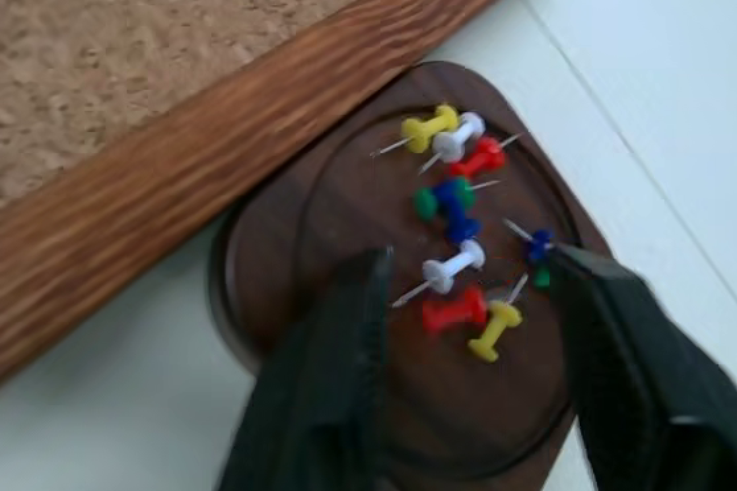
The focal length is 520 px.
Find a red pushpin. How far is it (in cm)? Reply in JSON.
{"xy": [470, 308], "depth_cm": 12.0}
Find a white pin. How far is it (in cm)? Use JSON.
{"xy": [439, 275], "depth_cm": 11.7}
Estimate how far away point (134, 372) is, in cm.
8.9
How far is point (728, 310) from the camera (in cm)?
21.0
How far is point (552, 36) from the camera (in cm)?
18.7
